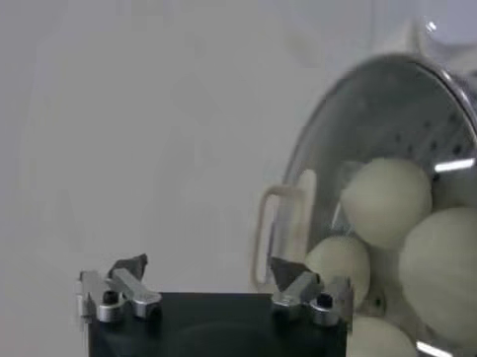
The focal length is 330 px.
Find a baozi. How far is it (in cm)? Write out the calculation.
Pixel: (388, 199)
Edge pixels: (355, 232), (417, 166)
Size in pixels = sqrt((417 - 355)**2 + (232 - 166)**2) = 91 px
Real size ~ 7.2 cm
Distance from the camera = focal length * real size / size in pixels = 330 * 7.2 / 91 = 26.1 cm
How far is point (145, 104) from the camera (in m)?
0.621
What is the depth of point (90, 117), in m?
0.613
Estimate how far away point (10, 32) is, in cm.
61.7
